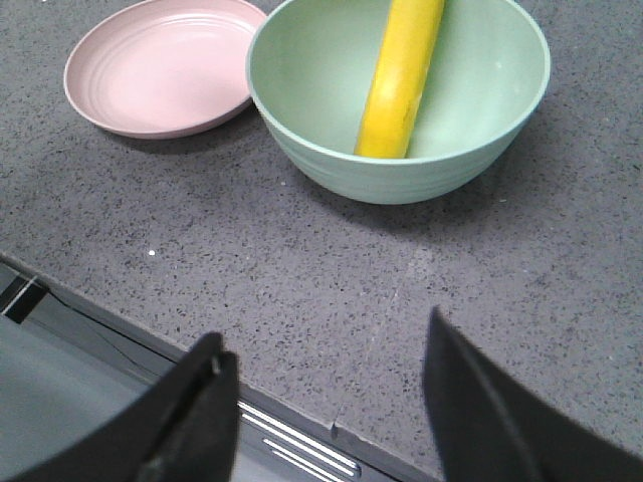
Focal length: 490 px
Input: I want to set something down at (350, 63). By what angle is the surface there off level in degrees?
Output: 52°.
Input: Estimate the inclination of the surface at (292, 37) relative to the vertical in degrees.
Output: 20°.
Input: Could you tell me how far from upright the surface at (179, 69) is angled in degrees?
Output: 90°.
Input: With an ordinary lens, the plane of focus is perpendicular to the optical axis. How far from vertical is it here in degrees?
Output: 57°.
